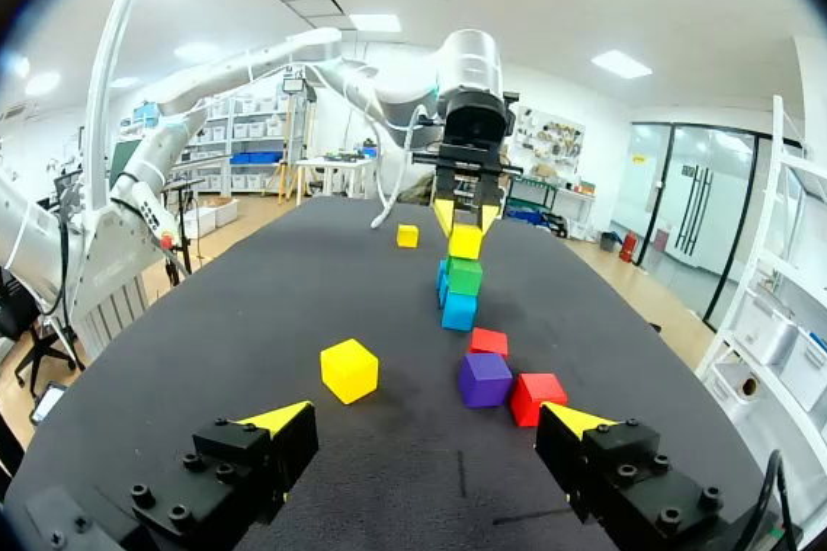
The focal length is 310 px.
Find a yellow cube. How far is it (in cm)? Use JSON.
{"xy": [349, 367], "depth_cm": 19.7}
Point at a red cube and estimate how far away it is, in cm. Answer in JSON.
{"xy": [537, 388], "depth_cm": 20.7}
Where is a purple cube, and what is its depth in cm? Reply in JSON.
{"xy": [484, 381], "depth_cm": 21.0}
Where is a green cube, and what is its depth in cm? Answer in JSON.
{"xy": [465, 274], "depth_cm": 30.7}
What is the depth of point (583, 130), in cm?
401.5
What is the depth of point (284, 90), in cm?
302.8
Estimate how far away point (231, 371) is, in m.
0.202
